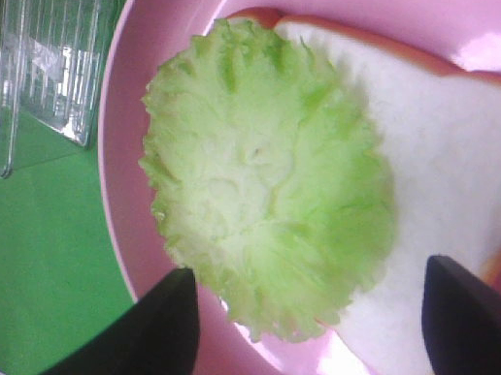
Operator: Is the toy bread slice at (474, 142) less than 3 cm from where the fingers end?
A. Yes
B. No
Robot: B
